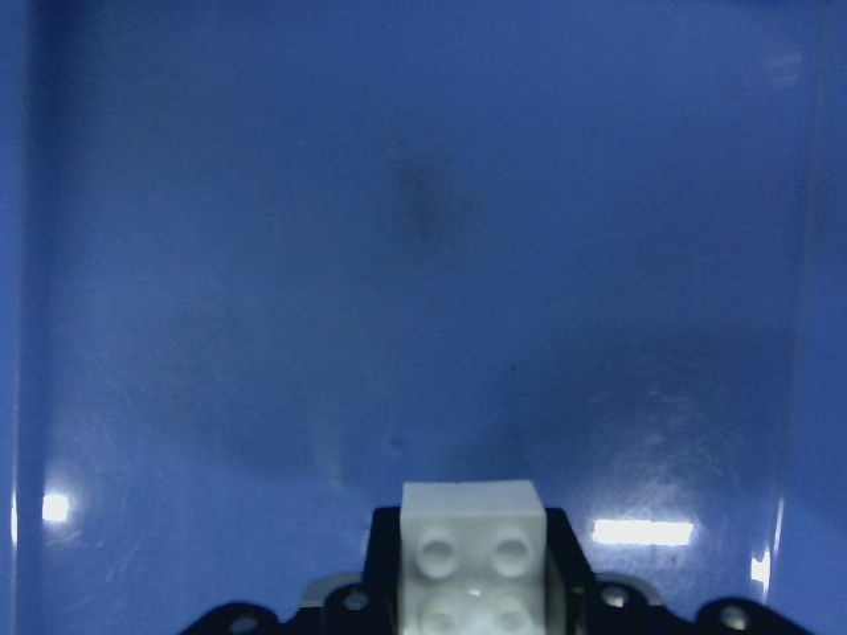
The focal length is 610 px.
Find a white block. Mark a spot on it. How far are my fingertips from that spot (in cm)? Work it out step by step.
Where the fingertips would meet: pixel (474, 540), depth ≈ 16.0 cm
White block: pixel (474, 536), depth ≈ 13.4 cm
Forward = object depth - fingertip depth = 13.4 - 16.0 = -2.6 cm
Right of the fingertips ≈ -0.2 cm
Down from the fingertips ≈ -1.0 cm
Distance = √(forward² + right² + down²) = √((-2.6)² + (-0.2)² + (-1.0)²) = 2.8 cm
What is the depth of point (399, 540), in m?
0.139
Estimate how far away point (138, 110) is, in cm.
17.2
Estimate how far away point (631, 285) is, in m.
0.172
